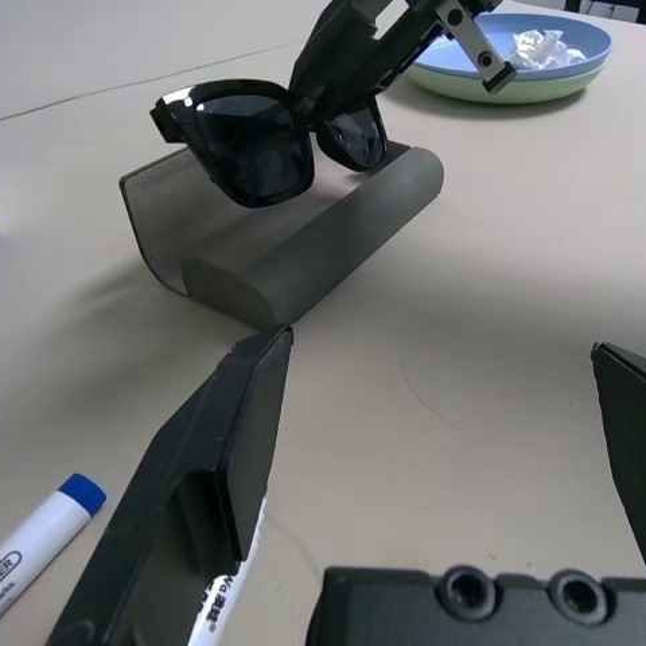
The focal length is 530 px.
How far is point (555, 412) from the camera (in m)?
0.211
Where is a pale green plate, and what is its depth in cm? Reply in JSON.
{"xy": [443, 84], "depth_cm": 43.2}
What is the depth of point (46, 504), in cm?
16.9
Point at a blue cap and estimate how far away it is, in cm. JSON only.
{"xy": [78, 487], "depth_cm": 17.3}
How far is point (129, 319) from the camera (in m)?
0.249
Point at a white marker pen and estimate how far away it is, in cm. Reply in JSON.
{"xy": [7, 572], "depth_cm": 15.4}
